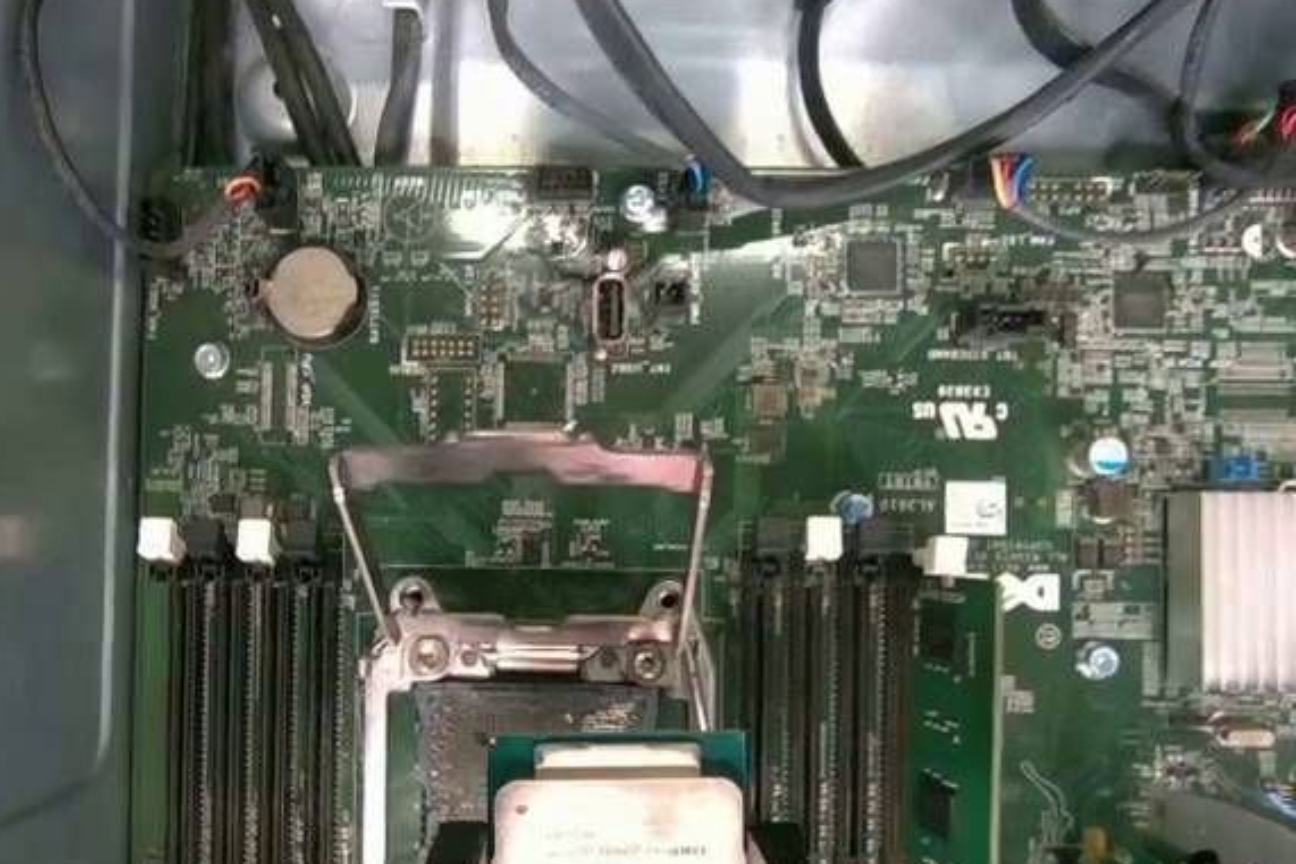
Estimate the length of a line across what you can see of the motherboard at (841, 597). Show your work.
Actual size ≈ 23.8 cm
Opposite edges: (142, 583), (1278, 606)
Size in pixels = sqrt((1278 - 142)^2 + (606 - 583)^2) = 1136 px
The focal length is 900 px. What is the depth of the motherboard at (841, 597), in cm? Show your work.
Distance from the camera = focal length * actual size / size in pixels = 900 * 23.8 / 1136 = 18.9 cm
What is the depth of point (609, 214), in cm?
19.9
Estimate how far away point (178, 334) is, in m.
0.201
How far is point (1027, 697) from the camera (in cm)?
19.3
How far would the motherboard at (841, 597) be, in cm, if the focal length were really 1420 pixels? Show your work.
Distance from the camera = focal length * actual size / size in pixels = 1420 * 23.8 / 1136 = 29.8 cm
